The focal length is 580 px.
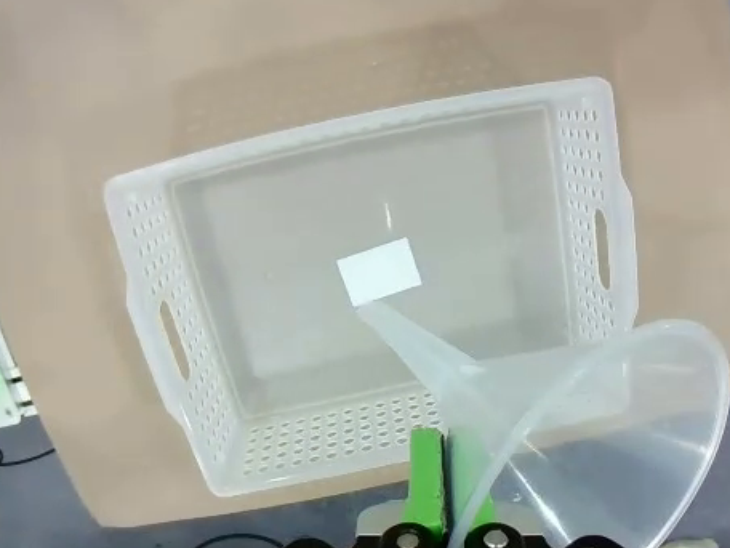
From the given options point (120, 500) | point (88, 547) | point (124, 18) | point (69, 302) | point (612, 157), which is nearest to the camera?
point (612, 157)

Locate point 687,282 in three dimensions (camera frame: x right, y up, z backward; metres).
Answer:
(0.248, -0.003, -0.403)

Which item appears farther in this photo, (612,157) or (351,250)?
(351,250)

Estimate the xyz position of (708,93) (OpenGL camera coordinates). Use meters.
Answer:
(0.248, 0.139, -0.365)

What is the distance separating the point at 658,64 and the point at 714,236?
0.460 feet

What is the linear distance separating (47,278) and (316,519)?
3.904 feet

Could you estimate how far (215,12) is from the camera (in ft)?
1.15

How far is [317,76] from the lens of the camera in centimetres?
36.3

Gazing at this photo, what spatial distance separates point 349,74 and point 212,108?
9.2 centimetres

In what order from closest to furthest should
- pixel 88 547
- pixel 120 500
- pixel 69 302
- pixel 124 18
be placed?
1. pixel 124 18
2. pixel 69 302
3. pixel 120 500
4. pixel 88 547

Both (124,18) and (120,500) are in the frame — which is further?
(120,500)

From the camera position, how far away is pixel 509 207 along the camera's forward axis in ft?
1.27

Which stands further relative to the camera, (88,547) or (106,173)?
(88,547)

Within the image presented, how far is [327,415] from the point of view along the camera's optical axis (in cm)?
42.0

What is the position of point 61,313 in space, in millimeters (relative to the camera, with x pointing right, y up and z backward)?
(-229, -25, -399)

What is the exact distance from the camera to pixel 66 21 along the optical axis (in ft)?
1.14

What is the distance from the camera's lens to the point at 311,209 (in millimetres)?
385

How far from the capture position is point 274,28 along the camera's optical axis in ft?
1.16

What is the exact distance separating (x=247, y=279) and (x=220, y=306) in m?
0.03

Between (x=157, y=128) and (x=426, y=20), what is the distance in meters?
0.19

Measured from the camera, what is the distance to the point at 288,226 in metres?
0.39

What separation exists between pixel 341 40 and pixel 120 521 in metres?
0.42

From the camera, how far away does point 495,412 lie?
0.403 feet
